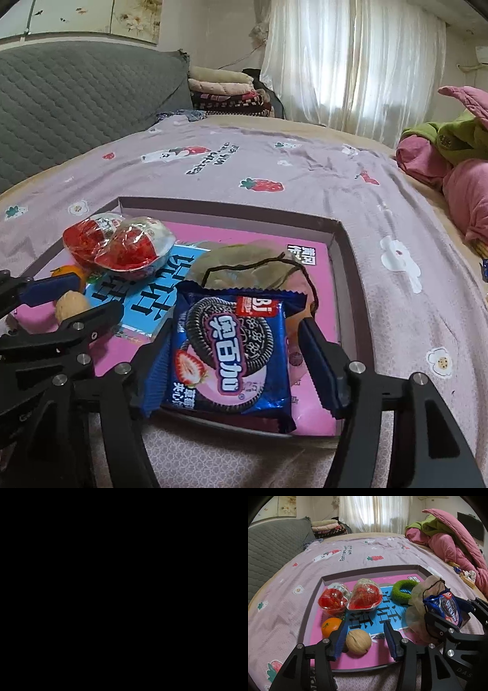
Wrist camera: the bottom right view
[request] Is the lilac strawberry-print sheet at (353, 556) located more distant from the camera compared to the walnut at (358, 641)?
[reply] Yes.
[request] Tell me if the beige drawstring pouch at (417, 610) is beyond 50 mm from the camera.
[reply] Yes.
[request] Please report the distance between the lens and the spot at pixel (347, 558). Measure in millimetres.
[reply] About 379 mm.
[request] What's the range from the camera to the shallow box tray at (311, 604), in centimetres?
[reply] About 16.6 cm.
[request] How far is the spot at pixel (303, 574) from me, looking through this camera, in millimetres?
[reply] About 296 mm.
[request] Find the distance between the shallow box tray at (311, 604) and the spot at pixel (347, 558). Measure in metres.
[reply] About 0.288 m.
